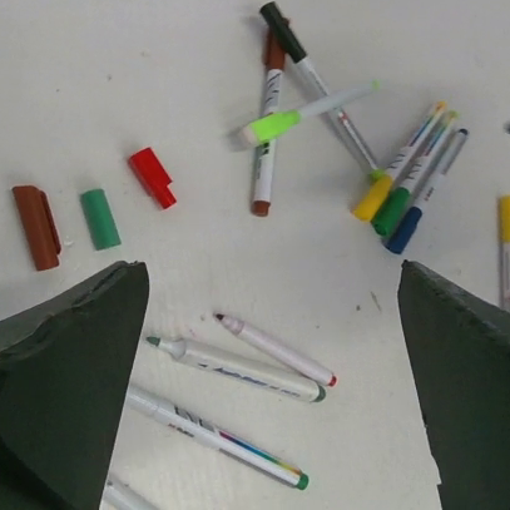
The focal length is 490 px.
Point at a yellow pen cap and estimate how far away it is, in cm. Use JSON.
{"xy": [508, 203], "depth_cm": 42.0}
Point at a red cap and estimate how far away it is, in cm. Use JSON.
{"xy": [145, 164], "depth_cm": 26.5}
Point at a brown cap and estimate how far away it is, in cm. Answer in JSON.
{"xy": [273, 53], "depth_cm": 32.8}
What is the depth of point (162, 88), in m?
0.29
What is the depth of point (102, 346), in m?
0.11
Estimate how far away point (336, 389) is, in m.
0.30
